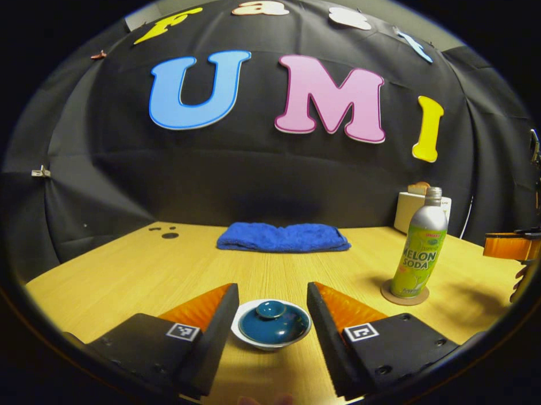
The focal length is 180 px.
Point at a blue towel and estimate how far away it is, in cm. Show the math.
Position in the image: (305, 237)
Edge pixels: (220, 237), (346, 239)
Size in the image = √((346 - 220)² + (239 - 237)²) = 126 px
Real size ≈ 31.9 cm
Distance = focal length × real size / size in the image = 180 × 31.9 / 126 = 45.6 cm
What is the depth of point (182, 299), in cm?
21.2
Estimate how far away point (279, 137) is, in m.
0.480
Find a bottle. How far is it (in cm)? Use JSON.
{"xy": [428, 225], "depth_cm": 17.0}
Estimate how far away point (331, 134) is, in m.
0.480
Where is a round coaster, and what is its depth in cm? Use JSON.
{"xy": [408, 302], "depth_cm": 17.8}
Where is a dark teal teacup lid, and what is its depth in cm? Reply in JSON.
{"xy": [275, 323], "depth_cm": 11.8}
